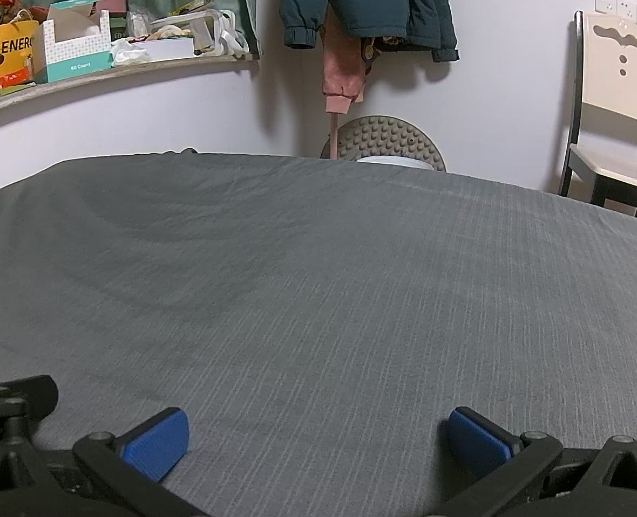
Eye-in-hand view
**Question:** Give me the range from the camera to the spot at pixel <257, 443>.
**Answer:** Roughly 6.1 inches.

**Question:** Give me the range from the camera to the spot at pixel <95, 306>.
**Answer:** Roughly 9.5 inches.

**Question:** Give me the range from the camera to the spot at pixel <23, 167>.
**Answer:** Roughly 21.9 inches.

**Question:** Give me the range from the camera to the spot at pixel <325, 140>.
**Answer:** Roughly 63.2 inches.

**Question:** Give me the range from the camera to the spot at pixel <316, 494>.
**Answer:** Roughly 5.1 inches.

**Question:** Give me the range from the camera to the spot at pixel <270, 476>.
**Answer:** Roughly 5.5 inches.

**Question:** Estimate the real-world distance between the spot at pixel <270, 476> and the spot at pixel <69, 459>.
**Answer:** roughly 3.5 inches

